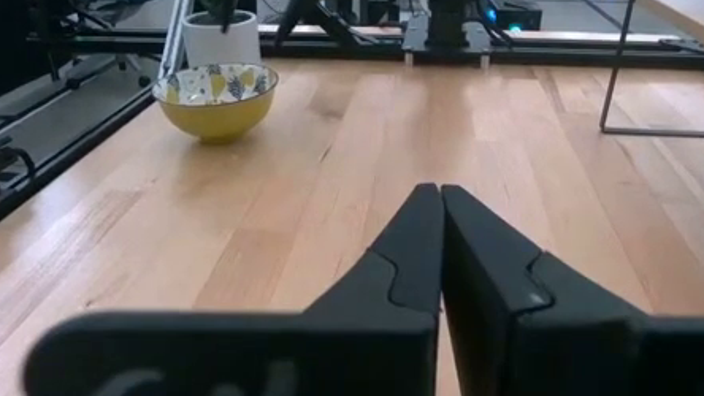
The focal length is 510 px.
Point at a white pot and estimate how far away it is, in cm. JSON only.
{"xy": [213, 46], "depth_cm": 65.4}
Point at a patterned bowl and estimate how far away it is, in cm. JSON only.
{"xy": [213, 113], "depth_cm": 50.1}
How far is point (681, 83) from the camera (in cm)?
69.6
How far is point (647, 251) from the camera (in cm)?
39.3
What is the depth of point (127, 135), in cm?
55.5
